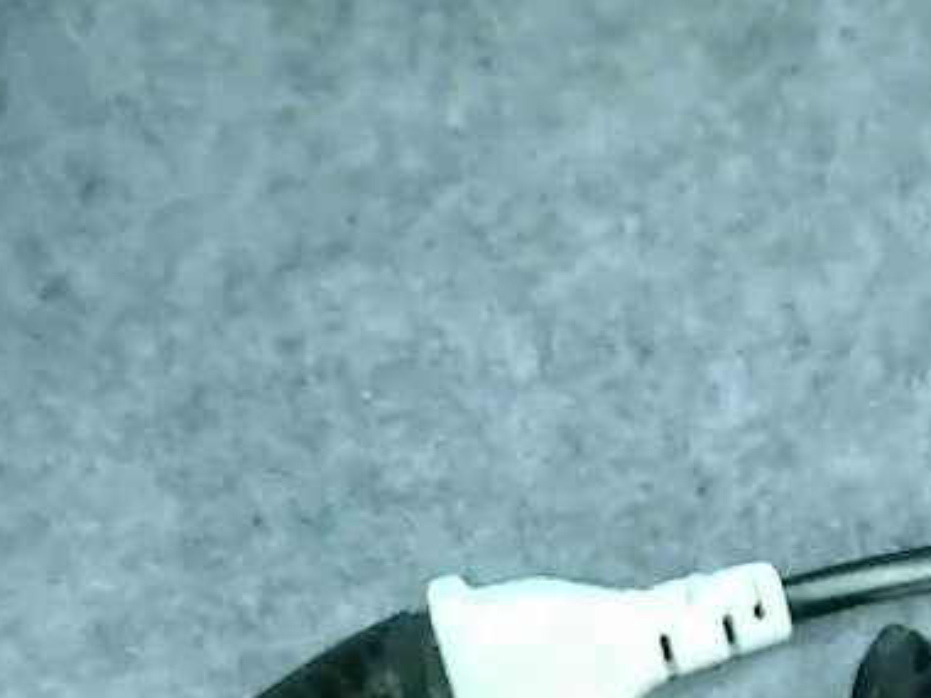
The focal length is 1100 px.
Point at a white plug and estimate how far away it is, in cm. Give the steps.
Pixel: (552, 657)
Endpoints: (454, 693), (784, 599)
Size in pixels = √((784 − 454)² + (693 − 599)²) = 343 px
Real size ≈ 4.0 cm
Depth = focal length × real size ÷ size in pixels = 1100 × 4.0 ÷ 343 = 12.8 cm
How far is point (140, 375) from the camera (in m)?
0.125
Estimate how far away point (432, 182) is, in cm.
12.3
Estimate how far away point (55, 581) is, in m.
0.129
